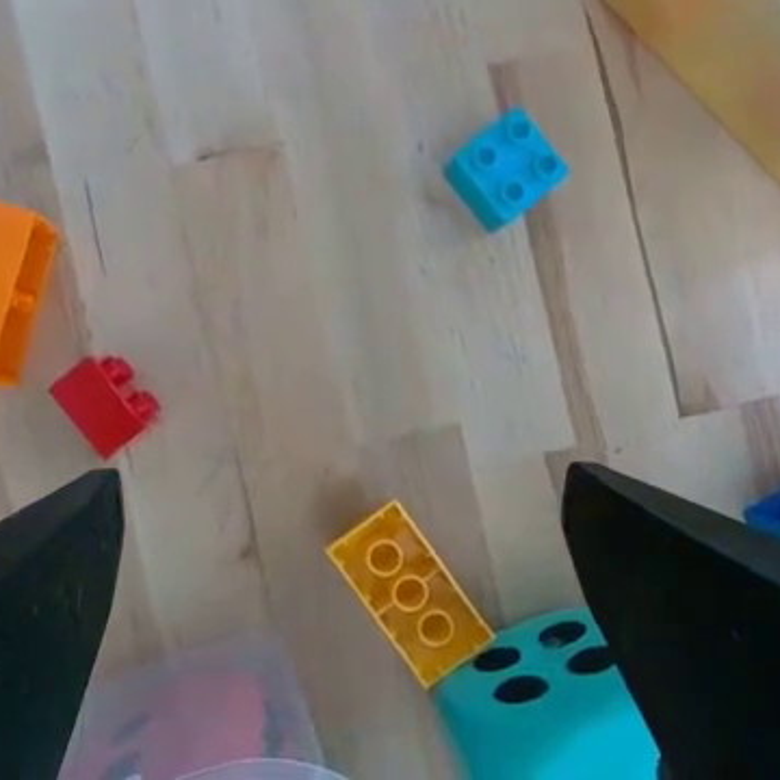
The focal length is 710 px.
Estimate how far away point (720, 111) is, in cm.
28.0
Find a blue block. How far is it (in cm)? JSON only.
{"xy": [508, 167], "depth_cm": 26.1}
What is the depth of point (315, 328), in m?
0.279
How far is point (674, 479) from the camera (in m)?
0.284
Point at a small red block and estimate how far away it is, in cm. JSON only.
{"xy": [102, 406], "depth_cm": 24.4}
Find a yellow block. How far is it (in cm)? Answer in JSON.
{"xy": [410, 583], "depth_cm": 26.1}
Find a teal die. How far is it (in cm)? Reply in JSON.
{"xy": [553, 694], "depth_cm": 22.1}
